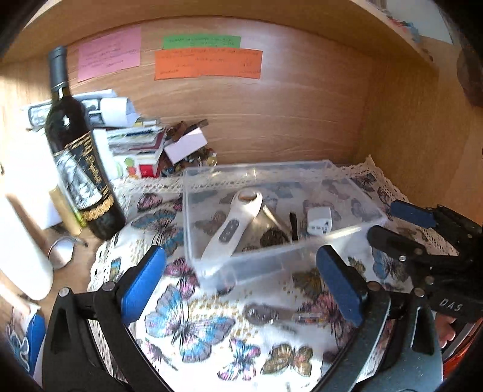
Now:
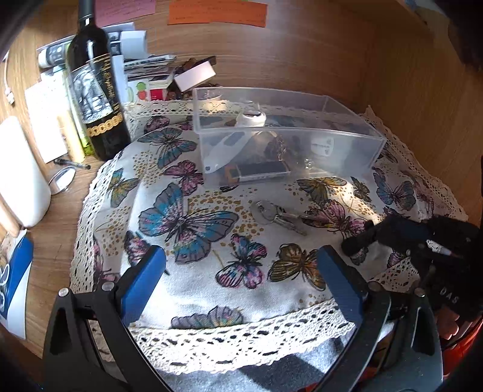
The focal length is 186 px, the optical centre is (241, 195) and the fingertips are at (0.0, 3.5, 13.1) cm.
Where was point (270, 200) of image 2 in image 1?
[264, 303]
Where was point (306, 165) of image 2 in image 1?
[302, 257]
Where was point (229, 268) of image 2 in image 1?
[228, 366]
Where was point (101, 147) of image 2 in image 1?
[95, 226]
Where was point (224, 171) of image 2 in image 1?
[220, 273]
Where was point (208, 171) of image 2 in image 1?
[204, 276]
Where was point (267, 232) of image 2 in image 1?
[260, 334]
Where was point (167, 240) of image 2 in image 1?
[173, 342]
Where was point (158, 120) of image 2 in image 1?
[151, 198]
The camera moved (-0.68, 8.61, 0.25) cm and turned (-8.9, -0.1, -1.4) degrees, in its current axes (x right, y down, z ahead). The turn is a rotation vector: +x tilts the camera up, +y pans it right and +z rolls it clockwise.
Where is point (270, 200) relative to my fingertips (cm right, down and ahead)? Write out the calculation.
Match in image 1: (264, 303)
Lens distortion: too large to triangulate
Estimated depth: about 19.7 cm
Right of the camera = (x - centre x) * depth / focal length = (270 - 241) * 19.7 / 186 = 3.1 cm
Down from the camera = (y - centre y) * depth / focal length = (200 - 195) * 19.7 / 186 = 0.5 cm
Offset = (right, down, depth) - fingertips = (3.1, 0.5, 19.7) - (0.0, 3.5, 13.1) = (3.1, -3.0, 6.6) cm
Would closing now pinch that exact spot? no
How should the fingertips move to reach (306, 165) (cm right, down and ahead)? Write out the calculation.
Match in image 1: (302, 257)
Lens distortion: too large to triangulate
Estimated depth: about 21.2 cm
Right of the camera: about 7.7 cm
Down from the camera: about -3.5 cm
Offset = (right, down, depth) - fingertips = (7.7, -3.5, 21.2) - (0.0, 3.5, 13.1) = (7.7, -7.0, 8.1) cm
Would closing now pinch that exact spot? no
